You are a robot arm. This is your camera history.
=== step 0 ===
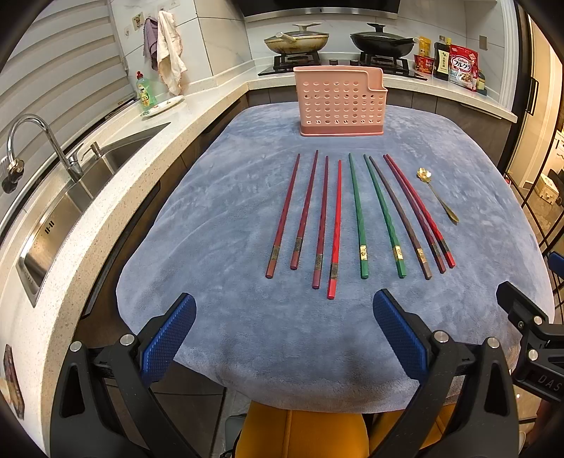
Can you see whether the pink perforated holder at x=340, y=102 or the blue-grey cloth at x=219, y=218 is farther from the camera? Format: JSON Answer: {"result": "pink perforated holder"}
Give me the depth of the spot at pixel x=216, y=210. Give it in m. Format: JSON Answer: {"result_m": 0.310}
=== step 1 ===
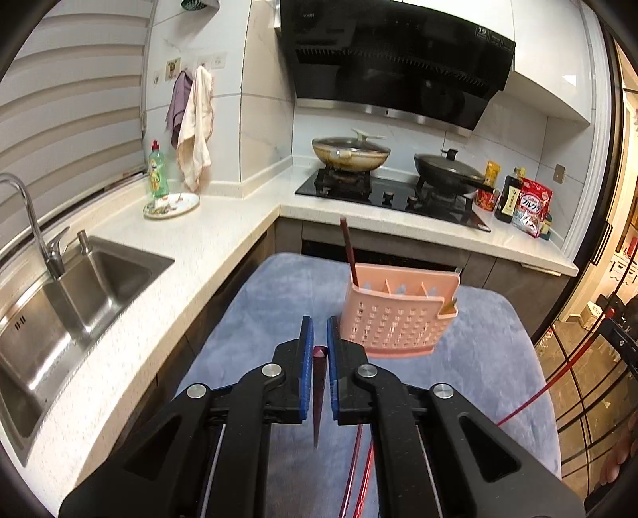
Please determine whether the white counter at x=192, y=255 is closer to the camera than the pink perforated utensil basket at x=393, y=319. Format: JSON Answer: {"result": false}
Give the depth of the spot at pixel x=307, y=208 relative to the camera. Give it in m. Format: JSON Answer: {"result_m": 0.758}
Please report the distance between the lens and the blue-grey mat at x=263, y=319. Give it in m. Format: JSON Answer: {"result_m": 0.440}
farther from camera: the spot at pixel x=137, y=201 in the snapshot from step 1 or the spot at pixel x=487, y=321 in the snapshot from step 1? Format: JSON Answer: {"result": "spot at pixel x=137, y=201 in the snapshot from step 1"}
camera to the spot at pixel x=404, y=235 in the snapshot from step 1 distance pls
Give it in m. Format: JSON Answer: {"result_m": 0.743}
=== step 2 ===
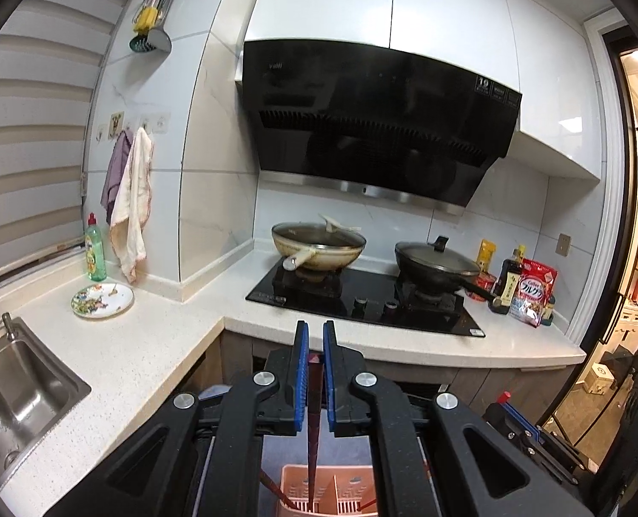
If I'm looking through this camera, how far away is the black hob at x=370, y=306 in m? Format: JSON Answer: {"result_m": 0.807}
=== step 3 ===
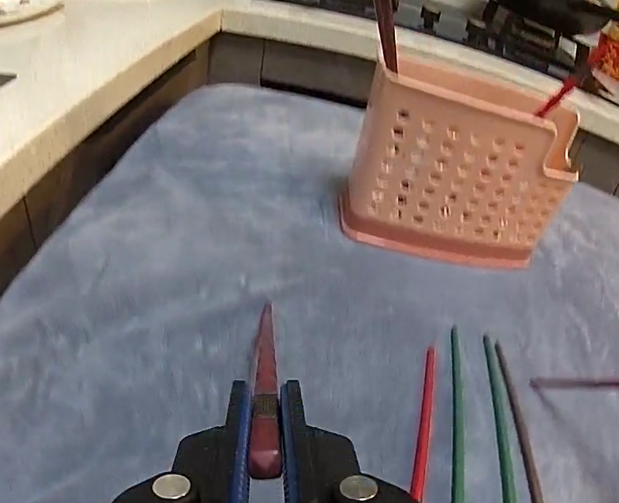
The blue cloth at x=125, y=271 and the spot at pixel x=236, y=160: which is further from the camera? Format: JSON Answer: {"result": "spot at pixel x=236, y=160"}
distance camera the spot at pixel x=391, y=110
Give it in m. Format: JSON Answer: {"result_m": 0.324}
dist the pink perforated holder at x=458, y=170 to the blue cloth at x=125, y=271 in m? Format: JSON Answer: {"result_m": 0.258}
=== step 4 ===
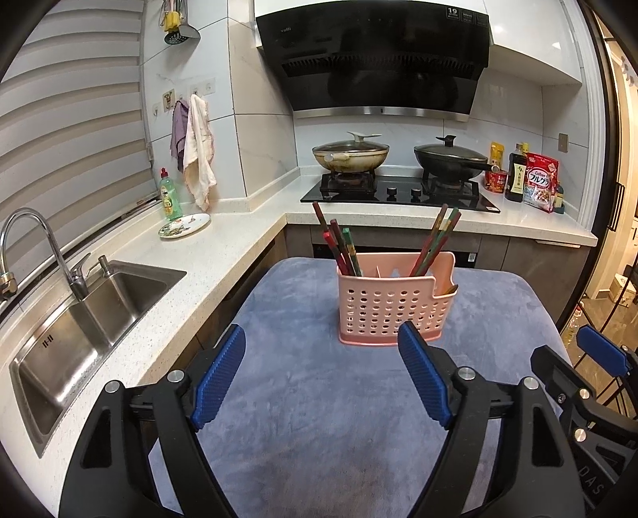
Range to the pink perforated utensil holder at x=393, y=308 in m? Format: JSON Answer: {"result_m": 0.346}
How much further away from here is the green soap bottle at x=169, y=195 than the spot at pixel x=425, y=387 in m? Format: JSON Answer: {"result_m": 0.760}
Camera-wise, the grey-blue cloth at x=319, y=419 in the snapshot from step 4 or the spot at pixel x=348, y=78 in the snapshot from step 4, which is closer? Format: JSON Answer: {"result": "grey-blue cloth at x=319, y=419 in the snapshot from step 4"}
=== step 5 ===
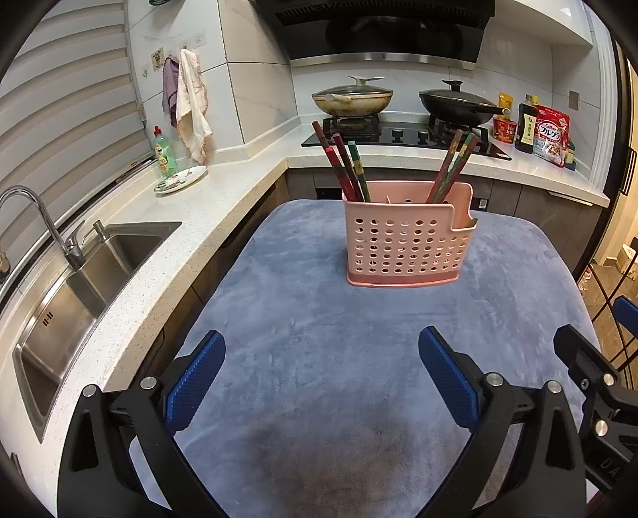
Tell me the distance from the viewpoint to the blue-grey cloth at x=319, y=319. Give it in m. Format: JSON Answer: {"result_m": 0.333}
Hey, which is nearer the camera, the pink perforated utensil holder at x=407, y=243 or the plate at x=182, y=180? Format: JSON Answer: {"result": "pink perforated utensil holder"}
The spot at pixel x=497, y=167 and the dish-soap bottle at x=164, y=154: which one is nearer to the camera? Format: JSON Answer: {"result": "spot at pixel x=497, y=167"}
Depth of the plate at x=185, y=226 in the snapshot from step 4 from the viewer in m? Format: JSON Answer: {"result_m": 0.776}
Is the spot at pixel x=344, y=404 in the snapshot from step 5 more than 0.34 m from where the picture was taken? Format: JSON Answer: {"result": false}
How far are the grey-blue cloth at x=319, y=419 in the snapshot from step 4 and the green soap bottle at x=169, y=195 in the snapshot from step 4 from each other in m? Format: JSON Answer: {"result_m": 0.949}
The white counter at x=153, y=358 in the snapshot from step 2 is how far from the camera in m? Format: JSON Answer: {"result_m": 0.427}
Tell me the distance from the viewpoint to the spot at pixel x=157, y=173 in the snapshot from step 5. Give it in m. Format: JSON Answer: {"result_m": 0.823}
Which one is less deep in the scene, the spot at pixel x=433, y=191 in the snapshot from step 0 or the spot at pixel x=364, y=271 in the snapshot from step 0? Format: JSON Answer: {"result": "spot at pixel x=364, y=271 in the snapshot from step 0"}
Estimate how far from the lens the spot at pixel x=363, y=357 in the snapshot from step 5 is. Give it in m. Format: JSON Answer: {"result_m": 0.283}
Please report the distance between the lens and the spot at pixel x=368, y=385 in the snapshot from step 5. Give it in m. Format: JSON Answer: {"result_m": 0.254}
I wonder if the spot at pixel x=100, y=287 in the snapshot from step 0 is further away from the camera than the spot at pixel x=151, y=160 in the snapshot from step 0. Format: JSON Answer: {"result": false}
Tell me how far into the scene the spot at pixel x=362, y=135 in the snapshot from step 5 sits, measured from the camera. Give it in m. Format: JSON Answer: {"result_m": 0.828}
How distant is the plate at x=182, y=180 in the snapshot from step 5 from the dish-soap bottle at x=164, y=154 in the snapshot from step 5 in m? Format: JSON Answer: {"result_m": 0.199}
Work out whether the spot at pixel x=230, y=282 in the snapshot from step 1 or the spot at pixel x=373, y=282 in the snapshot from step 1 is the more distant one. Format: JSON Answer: {"result": "spot at pixel x=230, y=282 in the snapshot from step 1"}
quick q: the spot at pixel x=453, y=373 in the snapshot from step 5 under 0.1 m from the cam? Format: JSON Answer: {"result": true}
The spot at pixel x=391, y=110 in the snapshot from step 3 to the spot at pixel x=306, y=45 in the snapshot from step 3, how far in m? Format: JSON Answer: {"result_m": 0.485}
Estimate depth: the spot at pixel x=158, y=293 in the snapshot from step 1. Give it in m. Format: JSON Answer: {"result_m": 0.380}
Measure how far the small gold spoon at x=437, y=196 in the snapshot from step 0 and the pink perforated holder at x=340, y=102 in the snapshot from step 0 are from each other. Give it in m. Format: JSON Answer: {"result_m": 0.248}
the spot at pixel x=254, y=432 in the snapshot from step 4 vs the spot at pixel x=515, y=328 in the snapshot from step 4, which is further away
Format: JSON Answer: {"result": "spot at pixel x=515, y=328 in the snapshot from step 4"}
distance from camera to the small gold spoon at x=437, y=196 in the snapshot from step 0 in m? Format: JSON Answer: {"result_m": 0.275}
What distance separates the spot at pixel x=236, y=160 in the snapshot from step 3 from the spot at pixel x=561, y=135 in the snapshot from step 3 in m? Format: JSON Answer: {"result_m": 0.306}
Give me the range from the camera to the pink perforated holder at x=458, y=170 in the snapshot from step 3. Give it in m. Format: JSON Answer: {"result_m": 0.350}
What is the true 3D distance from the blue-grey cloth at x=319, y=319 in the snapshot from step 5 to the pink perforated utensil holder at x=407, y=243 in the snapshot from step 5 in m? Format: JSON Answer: {"result_m": 0.157}
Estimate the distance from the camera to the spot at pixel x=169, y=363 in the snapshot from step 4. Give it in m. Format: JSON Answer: {"result_m": 0.333}
